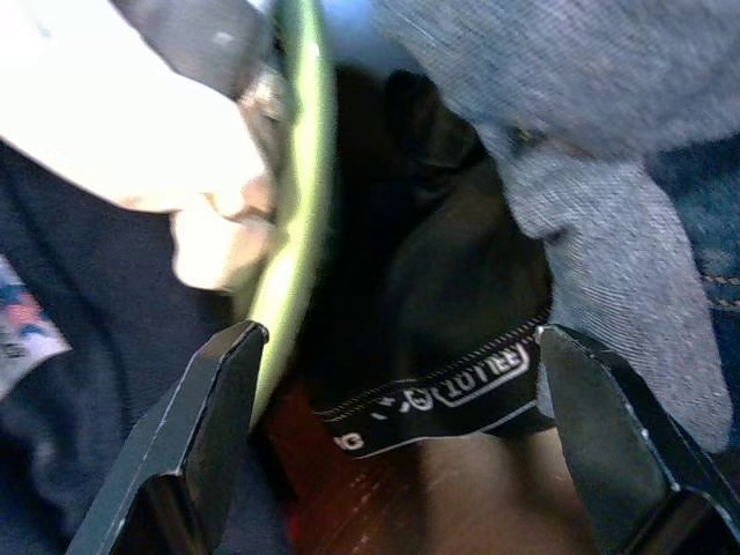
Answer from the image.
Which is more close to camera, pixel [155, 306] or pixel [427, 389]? Pixel [155, 306] sits closer.
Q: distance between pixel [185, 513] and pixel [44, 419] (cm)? Best guess: 9.0 centimetres.
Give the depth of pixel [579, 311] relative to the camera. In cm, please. 11.7 centimetres from the camera.
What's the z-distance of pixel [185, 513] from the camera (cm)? About 6.9 centimetres.
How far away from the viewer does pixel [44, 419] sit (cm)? Its depth is about 13.2 centimetres.
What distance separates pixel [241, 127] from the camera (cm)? Estimated at 11.9 centimetres.
